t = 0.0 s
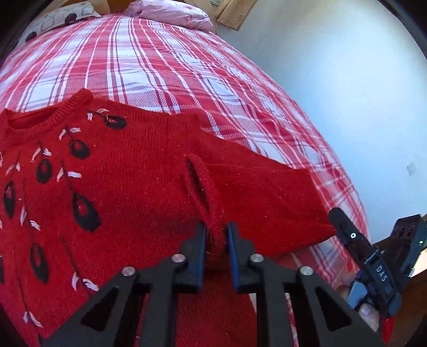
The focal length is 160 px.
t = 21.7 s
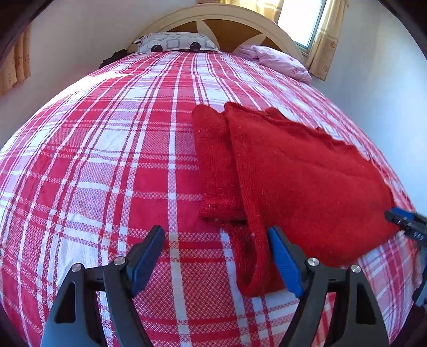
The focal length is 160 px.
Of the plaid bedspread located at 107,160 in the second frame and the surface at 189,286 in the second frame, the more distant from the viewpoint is the plaid bedspread located at 107,160 in the second frame.
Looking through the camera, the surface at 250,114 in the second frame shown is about 23 centimetres away.
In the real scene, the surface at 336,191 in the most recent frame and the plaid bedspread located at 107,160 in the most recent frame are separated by 28 centimetres, point to point.
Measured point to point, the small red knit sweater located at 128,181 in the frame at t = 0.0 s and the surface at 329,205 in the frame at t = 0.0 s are 33 centimetres apart.
